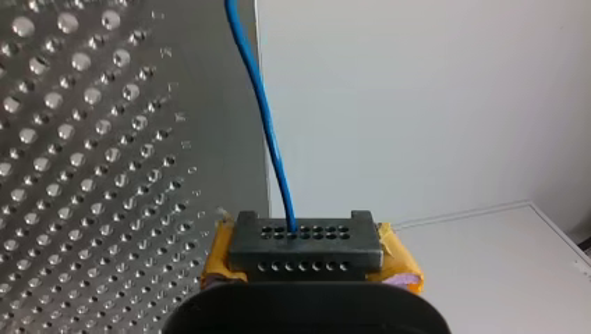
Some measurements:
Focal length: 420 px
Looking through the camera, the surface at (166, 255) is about 12.5 in away.
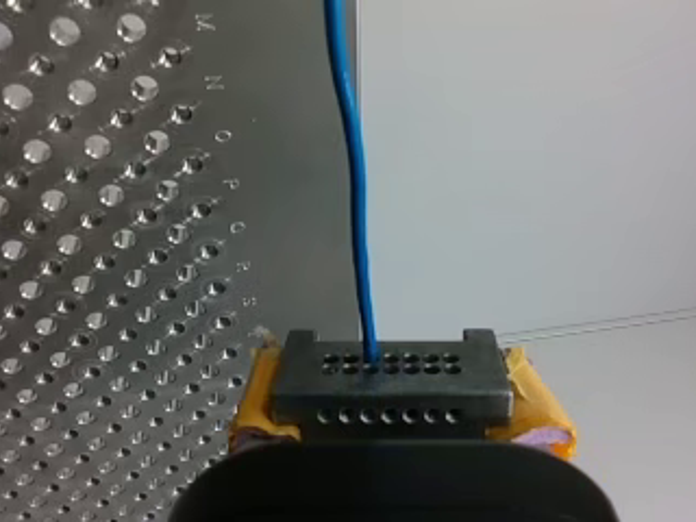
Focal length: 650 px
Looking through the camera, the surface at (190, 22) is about 8.5 in away.
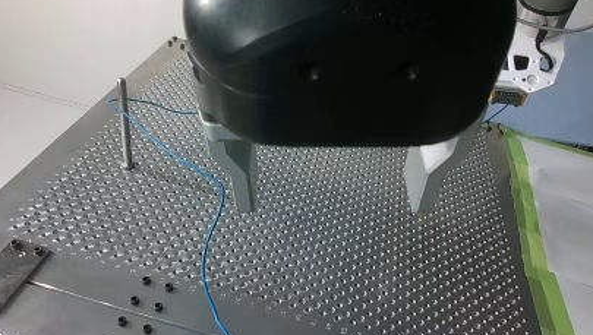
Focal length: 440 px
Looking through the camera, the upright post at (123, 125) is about 26.1 in away.
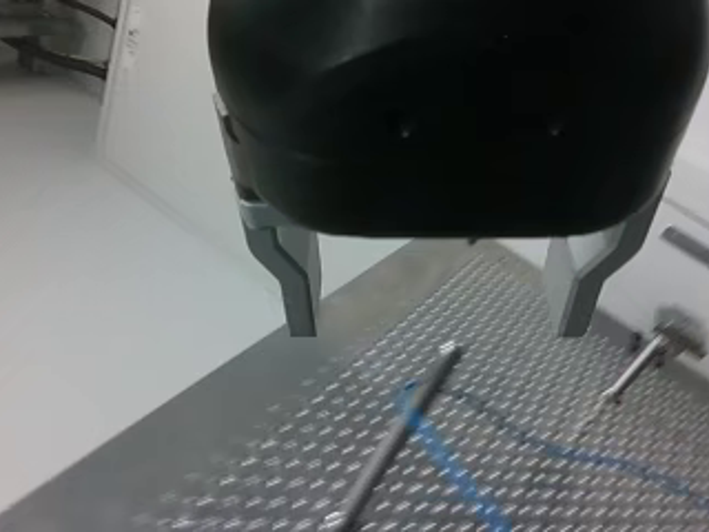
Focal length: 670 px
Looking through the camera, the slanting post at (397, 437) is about 13.8 in away.
